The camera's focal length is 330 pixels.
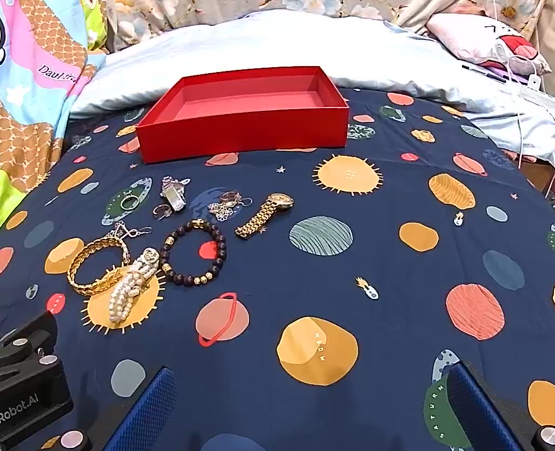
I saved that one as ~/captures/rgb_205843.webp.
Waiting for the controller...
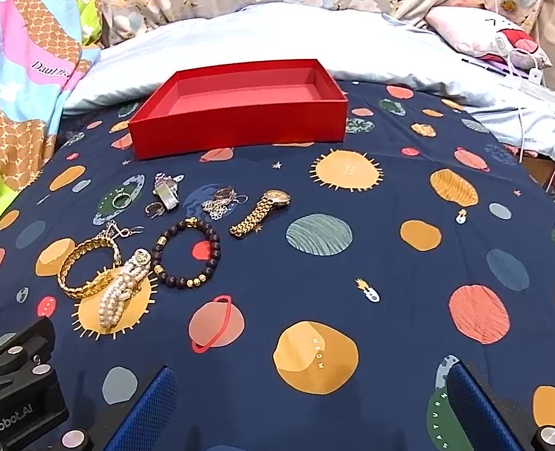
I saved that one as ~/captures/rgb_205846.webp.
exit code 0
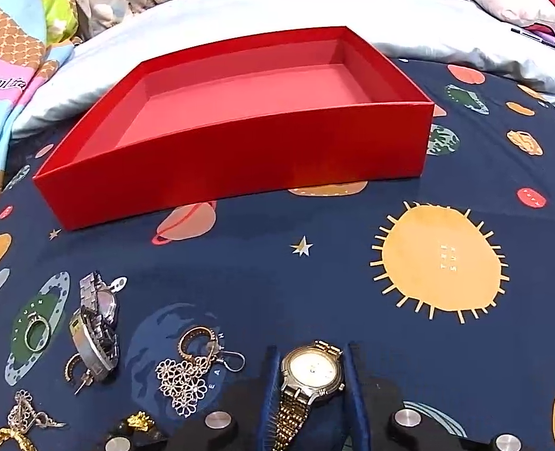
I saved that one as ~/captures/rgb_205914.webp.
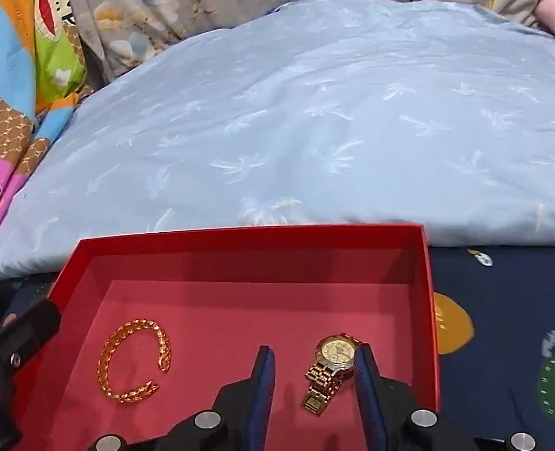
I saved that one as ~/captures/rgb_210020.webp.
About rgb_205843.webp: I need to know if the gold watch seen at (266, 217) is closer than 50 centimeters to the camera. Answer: yes
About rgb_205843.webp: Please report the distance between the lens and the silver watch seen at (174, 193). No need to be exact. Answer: approx. 30 centimeters
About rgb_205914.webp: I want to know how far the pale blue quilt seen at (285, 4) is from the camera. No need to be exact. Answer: approx. 62 centimeters
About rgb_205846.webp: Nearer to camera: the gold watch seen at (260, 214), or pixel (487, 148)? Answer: the gold watch seen at (260, 214)
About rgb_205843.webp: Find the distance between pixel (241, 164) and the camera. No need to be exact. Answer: approx. 36 centimeters
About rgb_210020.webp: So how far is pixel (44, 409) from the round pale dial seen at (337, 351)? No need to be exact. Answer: approx. 21 centimeters
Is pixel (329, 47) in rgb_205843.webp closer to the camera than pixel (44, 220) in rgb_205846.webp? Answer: no
